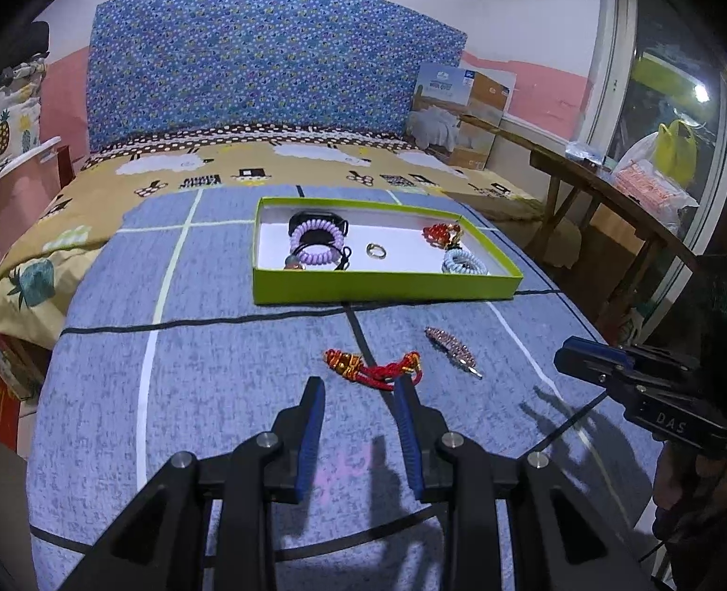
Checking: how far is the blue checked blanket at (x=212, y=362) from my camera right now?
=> 0.168 m
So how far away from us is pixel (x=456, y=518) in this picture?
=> 0.048 m
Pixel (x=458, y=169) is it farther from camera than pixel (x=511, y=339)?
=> yes
